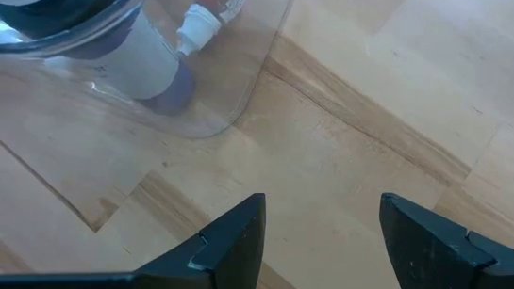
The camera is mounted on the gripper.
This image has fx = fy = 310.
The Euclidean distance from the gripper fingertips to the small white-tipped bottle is 145mm.
